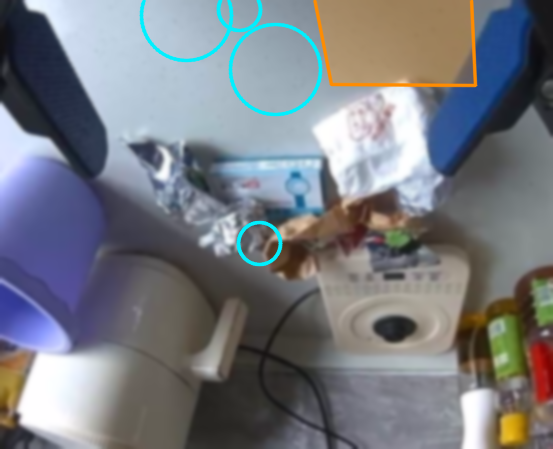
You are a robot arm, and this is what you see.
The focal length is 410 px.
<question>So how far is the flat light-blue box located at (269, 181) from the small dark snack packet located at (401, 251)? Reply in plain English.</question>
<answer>The Euclidean distance from the flat light-blue box located at (269, 181) to the small dark snack packet located at (401, 251) measures 13.3 cm.</answer>
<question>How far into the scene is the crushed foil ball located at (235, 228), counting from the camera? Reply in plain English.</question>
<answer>From the viewpoint of this photo, the crushed foil ball located at (235, 228) is 36.5 cm away.</answer>
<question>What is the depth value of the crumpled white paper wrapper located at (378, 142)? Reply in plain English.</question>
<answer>Measured from the camera, the crumpled white paper wrapper located at (378, 142) is 30.5 cm away.</answer>
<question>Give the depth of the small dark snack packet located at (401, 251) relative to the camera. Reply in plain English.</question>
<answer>The photo places the small dark snack packet located at (401, 251) at a depth of 34.2 cm.</answer>
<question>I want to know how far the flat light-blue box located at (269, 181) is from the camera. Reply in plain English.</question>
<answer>The flat light-blue box located at (269, 181) sits 36.9 cm from the camera.</answer>
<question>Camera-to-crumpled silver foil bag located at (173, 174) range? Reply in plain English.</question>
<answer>The distance between the lens and the crumpled silver foil bag located at (173, 174) is 35.6 cm.</answer>
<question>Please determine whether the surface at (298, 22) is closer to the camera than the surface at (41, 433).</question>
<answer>yes</answer>
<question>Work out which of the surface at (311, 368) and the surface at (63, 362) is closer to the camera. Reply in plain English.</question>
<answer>Looking at the surface at (311, 368) and the surface at (63, 362), what sits nearer the lens is the surface at (63, 362).</answer>
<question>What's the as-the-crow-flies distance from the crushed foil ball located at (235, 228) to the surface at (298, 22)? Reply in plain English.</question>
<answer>The estimated distance from the surface at (298, 22) to the crushed foil ball located at (235, 228) is 18.6 cm.</answer>
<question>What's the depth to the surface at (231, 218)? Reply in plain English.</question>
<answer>From where the picture was taken, the surface at (231, 218) is about 36.8 cm away.</answer>
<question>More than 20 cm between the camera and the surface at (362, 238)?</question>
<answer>yes</answer>
